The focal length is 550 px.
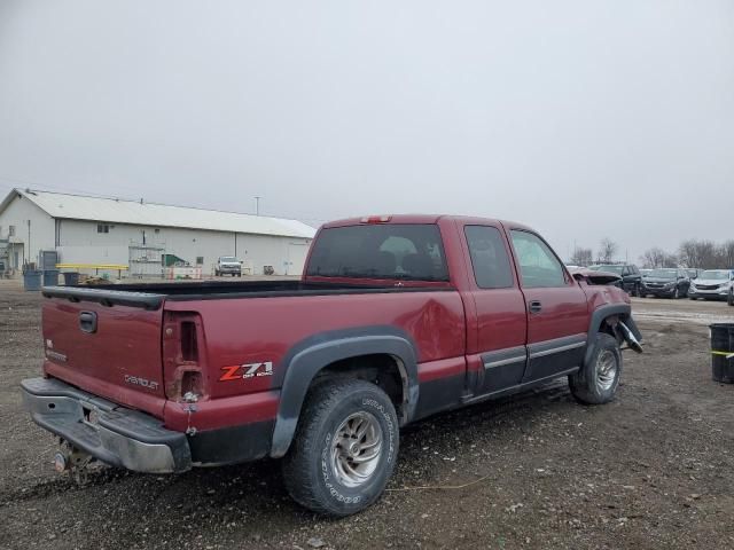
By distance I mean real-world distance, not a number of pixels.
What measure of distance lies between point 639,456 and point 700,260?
88.5 metres

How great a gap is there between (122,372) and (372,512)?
172 centimetres

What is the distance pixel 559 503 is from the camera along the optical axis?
3.52 metres

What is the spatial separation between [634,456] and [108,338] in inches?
157

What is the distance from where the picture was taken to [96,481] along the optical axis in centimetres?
382

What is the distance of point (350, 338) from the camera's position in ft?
10.7

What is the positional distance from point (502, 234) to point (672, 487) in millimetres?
2307

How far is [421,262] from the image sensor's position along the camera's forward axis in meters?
4.39

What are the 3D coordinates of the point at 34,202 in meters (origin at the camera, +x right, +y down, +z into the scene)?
(-26.28, -5.76, 43.16)

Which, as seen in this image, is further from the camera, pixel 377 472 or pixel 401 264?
pixel 401 264

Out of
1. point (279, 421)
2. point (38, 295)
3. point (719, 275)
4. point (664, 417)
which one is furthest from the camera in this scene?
point (719, 275)

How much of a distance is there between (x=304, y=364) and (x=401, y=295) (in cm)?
95

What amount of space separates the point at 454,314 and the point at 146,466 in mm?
2261

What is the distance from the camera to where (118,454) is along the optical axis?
2.71 m

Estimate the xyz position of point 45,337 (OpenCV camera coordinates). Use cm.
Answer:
(-226, 44, 382)

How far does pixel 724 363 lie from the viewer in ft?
23.0

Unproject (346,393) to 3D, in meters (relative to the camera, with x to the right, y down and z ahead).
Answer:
(-0.12, 0.71, 3.26)

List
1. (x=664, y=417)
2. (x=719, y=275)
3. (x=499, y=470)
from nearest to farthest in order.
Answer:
1. (x=499, y=470)
2. (x=664, y=417)
3. (x=719, y=275)

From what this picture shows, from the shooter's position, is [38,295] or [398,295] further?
[38,295]

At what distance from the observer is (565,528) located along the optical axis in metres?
3.21

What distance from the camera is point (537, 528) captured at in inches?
126

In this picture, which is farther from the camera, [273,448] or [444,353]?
[444,353]

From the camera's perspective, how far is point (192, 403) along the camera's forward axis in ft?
8.73
